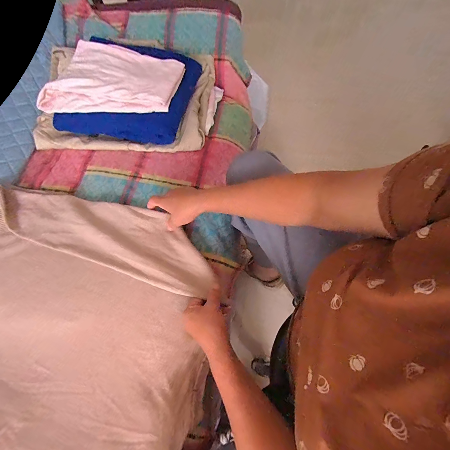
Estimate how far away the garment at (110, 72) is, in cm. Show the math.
Opposite edges: (46, 83), (181, 81)
Real span ≈ 34.1 cm
Span in the image = √((181 - 46)² + (83 - 81)²) = 135 px
Focal length ≈ 240 px
Distance from the camera = focal length · real span / span in the image = 240 · 34.1 / 135 = 60.6 cm
